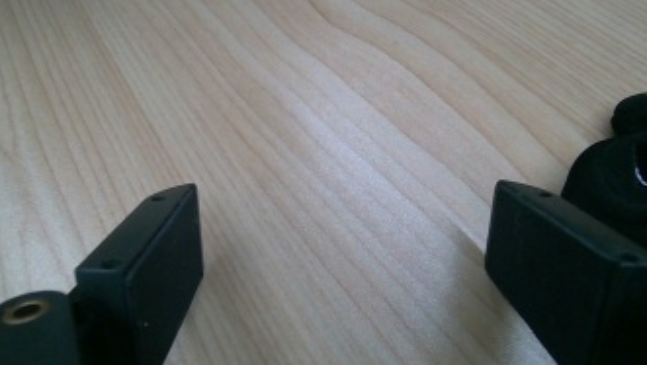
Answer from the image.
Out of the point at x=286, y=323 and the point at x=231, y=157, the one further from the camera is the point at x=231, y=157.
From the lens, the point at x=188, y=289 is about 3.2 in away.
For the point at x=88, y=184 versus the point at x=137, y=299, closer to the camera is the point at x=137, y=299.
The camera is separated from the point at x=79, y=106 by 5.0 in.
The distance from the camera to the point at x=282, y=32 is 5.7 in.
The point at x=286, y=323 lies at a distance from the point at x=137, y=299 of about 1.8 in.
